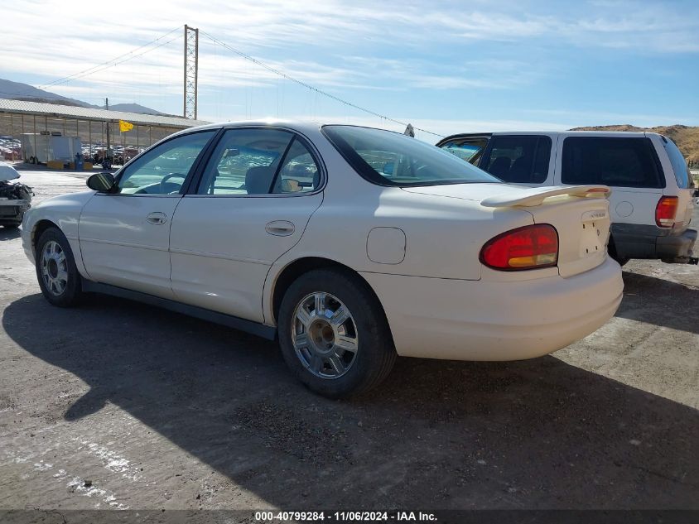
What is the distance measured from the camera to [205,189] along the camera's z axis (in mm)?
4157

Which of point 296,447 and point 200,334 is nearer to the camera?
point 296,447

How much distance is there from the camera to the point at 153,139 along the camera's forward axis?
6273 centimetres

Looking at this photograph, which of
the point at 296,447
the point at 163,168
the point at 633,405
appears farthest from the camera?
the point at 163,168

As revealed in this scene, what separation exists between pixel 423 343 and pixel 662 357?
2317 mm

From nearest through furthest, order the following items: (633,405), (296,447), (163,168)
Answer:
(296,447)
(633,405)
(163,168)

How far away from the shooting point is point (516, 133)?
23.4 feet

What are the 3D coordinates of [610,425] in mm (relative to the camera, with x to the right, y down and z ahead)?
(1380, 862, 3214)

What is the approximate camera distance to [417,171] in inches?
147

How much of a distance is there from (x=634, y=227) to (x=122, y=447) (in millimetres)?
5607

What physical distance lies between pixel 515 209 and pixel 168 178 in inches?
105

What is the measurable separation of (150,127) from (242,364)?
1820 inches

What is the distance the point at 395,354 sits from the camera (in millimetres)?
3306

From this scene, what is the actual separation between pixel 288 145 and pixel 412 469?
2119 mm

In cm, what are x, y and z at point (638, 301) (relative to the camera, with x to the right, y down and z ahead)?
(298, 41, 626)

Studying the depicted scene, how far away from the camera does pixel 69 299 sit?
17.0 feet

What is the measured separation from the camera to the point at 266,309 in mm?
3702

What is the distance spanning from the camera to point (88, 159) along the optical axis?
4017cm

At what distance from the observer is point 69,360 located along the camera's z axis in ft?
13.1

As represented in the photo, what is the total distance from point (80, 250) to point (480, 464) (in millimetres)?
3705

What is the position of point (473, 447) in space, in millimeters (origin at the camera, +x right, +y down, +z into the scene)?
(595, 891, 2923)

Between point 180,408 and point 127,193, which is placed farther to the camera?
point 127,193

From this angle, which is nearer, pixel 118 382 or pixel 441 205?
pixel 441 205
